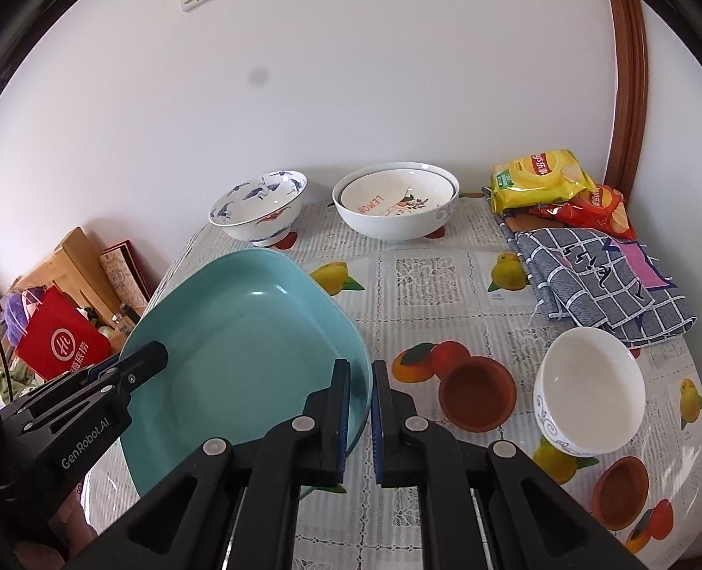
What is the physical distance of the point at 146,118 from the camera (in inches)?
16.63

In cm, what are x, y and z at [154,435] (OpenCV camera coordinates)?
(-11.8, 8.7, 12.1)

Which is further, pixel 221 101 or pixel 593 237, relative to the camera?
pixel 221 101

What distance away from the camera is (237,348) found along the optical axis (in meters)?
0.155

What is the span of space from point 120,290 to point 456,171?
999mm

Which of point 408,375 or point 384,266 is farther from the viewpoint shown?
point 384,266

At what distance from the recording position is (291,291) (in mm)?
161

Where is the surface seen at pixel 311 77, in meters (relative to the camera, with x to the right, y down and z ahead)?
(-0.071, -0.363, 0.399)

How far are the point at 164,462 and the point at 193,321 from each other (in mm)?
92

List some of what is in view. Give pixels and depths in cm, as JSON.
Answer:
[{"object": "small white bowl", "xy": [590, 393], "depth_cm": 20.4}]

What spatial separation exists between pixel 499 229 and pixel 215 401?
444mm

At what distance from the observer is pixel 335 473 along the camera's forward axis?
62 mm

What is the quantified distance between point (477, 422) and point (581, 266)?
0.835ft

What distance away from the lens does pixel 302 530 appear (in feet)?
0.579

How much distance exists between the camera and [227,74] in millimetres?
383

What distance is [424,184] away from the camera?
18.38 inches

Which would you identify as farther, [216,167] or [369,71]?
[216,167]

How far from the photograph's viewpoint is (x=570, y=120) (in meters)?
0.376
